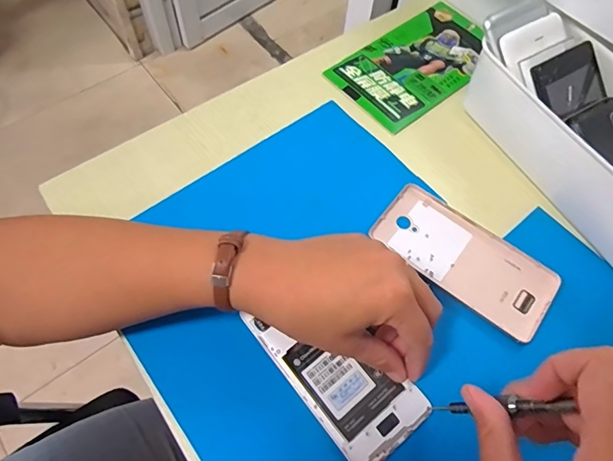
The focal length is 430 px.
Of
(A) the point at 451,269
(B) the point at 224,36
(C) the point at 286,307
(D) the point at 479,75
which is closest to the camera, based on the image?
(C) the point at 286,307

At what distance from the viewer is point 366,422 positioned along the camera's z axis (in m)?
0.30

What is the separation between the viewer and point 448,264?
367mm

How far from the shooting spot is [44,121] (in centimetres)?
134.8

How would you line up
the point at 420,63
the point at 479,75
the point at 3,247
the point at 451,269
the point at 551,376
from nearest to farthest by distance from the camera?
the point at 551,376 < the point at 3,247 < the point at 451,269 < the point at 479,75 < the point at 420,63

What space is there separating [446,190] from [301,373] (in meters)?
0.21

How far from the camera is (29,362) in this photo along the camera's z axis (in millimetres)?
941

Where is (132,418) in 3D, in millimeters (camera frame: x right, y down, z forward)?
(-193, 208, 479)

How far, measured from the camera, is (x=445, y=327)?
344 millimetres

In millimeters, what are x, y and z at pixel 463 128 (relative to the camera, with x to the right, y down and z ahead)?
(157, -102, 440)

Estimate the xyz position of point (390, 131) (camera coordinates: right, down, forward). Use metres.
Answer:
(0.082, -0.098, 0.430)

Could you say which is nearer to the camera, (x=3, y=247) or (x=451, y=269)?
(x=3, y=247)

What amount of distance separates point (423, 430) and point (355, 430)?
4.7 centimetres

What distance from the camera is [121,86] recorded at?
1.45 m

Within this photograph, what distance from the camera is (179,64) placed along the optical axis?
4.936ft

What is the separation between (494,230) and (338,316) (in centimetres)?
19.4

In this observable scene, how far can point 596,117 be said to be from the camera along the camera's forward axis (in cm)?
36.2

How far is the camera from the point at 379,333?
32.8 cm

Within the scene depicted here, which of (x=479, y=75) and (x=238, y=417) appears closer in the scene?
(x=238, y=417)

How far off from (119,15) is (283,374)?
1329 millimetres

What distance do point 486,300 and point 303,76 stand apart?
11.62 inches

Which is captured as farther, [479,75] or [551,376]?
[479,75]

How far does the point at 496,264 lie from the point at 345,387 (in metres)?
0.16
